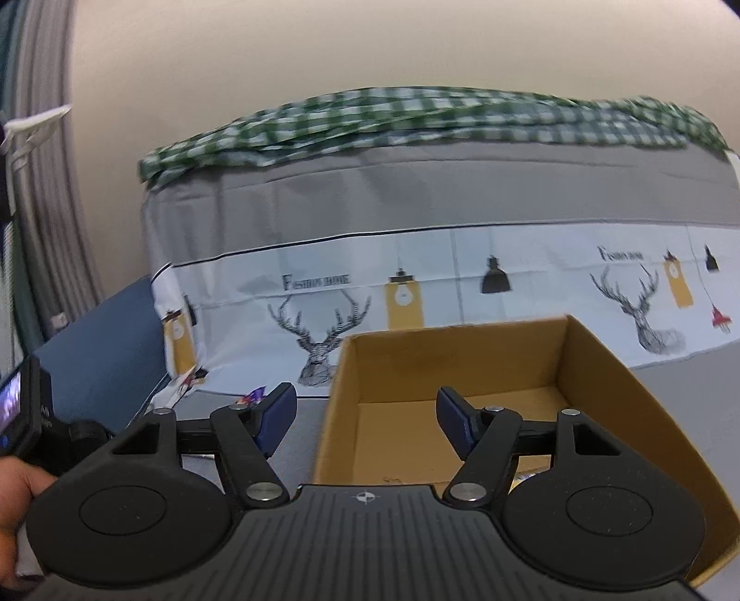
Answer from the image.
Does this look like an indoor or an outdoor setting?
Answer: Indoors, in a room
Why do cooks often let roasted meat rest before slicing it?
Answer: Resting helps the meat keep more of its juices when it is cut.
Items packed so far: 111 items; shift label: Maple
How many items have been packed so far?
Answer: So far, 111 items have been packed.
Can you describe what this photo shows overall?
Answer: An open cardboard box sits on a grey surface indoors, with black gripper jaws in the foreground. Behind it is a cloth printed with deer heads, clock towers and lamps, with a green and white checked cloth along the top. On the left, part of a hand and another black device are visible, with curtains further back.
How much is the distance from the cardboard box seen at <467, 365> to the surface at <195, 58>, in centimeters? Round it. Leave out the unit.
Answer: 94
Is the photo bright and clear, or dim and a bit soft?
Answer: Dim and a bit soft
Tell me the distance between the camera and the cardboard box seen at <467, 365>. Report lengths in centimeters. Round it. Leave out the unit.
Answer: 40
